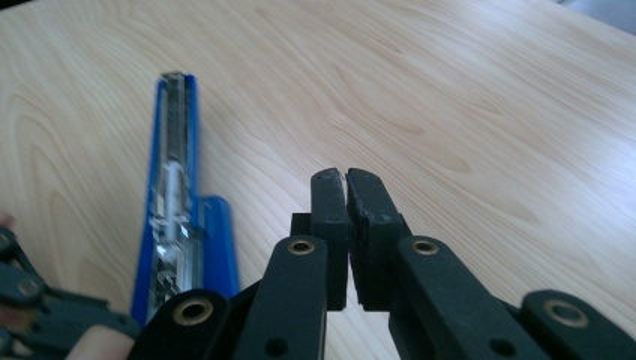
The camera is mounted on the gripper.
Figure out the depth difference between the spot at pixel 236,74 and the closer spot at pixel 153,299
It's 12.3 centimeters farther away.
Distance, the spot at pixel 153,299 to the spot at pixel 378,105?
The distance is about 19.4 centimeters.
Camera-to-spot at pixel 264,212 range?
20.1 centimeters, roughly.
